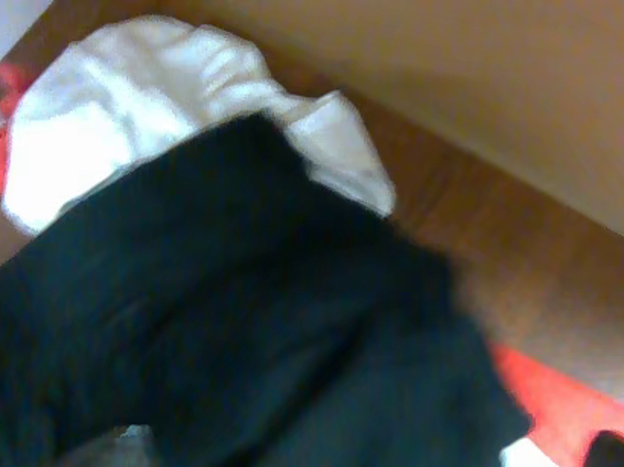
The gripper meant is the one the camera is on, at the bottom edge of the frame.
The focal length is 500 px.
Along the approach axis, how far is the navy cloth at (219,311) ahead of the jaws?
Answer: 8.5 inches
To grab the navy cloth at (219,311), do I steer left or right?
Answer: Left
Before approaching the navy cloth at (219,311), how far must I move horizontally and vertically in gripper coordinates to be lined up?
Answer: Left: 3.9 inches, down: 3.5 inches
